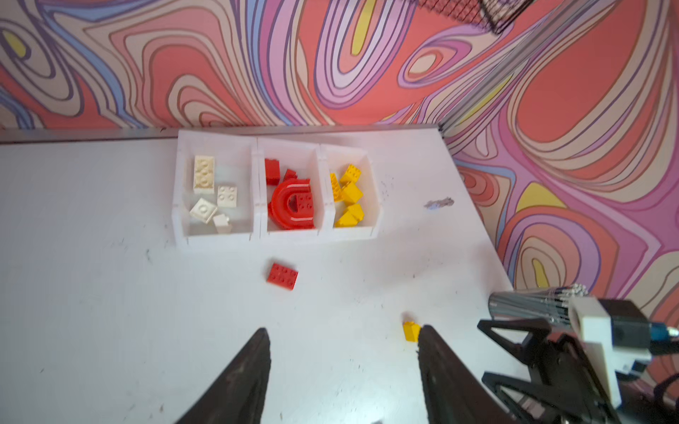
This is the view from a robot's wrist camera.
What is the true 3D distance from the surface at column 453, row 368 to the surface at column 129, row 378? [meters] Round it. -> 0.44 meters
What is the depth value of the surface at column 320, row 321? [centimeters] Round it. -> 44 centimeters
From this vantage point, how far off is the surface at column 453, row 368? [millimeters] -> 70 millimeters
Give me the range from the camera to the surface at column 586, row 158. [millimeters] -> 541 millimeters
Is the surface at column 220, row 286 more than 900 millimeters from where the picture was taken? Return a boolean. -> False
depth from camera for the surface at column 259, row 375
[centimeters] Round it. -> 9 centimeters
